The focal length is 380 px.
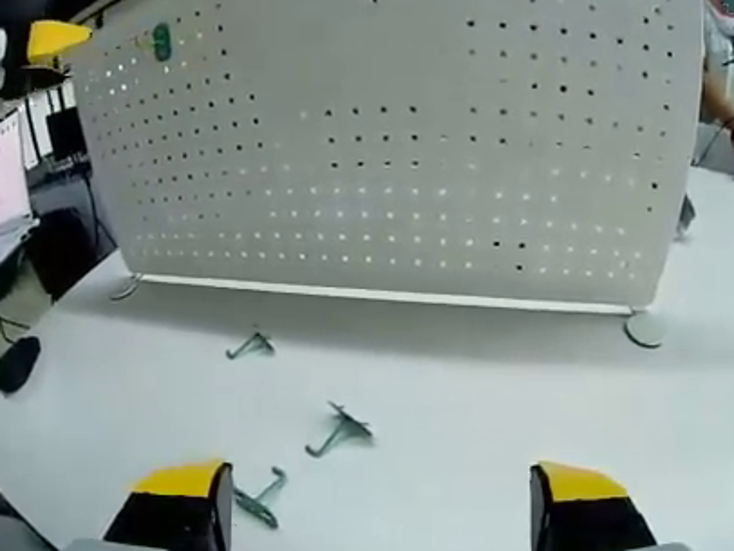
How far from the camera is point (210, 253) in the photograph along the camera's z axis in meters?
0.454

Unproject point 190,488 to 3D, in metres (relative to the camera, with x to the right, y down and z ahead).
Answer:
(-0.048, 0.057, 0.084)

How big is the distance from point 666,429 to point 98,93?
0.710 m

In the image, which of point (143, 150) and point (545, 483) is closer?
point (545, 483)

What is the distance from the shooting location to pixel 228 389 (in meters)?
0.327

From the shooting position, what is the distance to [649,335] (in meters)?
0.323

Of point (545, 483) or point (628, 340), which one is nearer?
point (545, 483)

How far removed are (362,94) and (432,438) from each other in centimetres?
29.1

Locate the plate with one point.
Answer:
[389,116]

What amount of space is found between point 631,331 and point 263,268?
1.394 ft

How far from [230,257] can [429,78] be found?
1.009 ft

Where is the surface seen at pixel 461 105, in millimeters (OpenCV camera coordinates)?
(80, -145, 295)

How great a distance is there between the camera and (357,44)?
0.935ft

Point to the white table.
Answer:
(715, 387)

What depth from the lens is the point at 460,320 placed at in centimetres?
38.2

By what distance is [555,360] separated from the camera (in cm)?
31.9

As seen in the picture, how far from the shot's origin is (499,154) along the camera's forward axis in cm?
30.9

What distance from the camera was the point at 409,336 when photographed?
1.209 ft

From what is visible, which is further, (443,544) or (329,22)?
(329,22)
